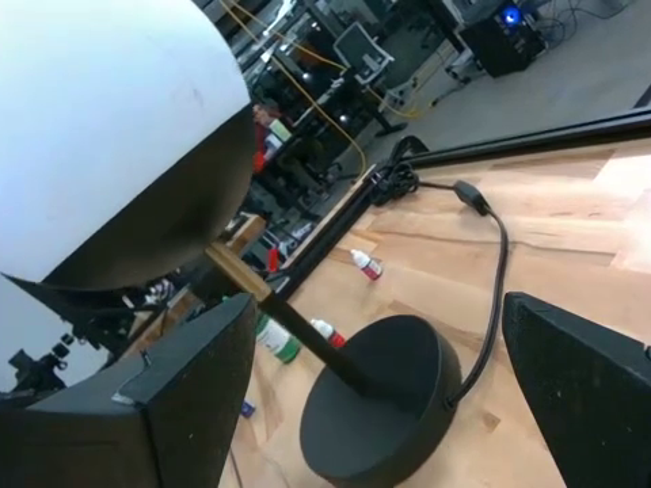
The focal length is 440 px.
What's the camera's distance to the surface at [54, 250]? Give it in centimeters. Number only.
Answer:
22.4
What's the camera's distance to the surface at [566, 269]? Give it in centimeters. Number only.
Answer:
32.9
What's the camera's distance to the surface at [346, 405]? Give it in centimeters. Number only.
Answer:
37.9
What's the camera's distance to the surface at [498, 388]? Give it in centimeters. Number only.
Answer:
30.0
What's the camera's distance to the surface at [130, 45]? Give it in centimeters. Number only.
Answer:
23.0
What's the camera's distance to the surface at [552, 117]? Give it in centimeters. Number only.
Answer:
250.2
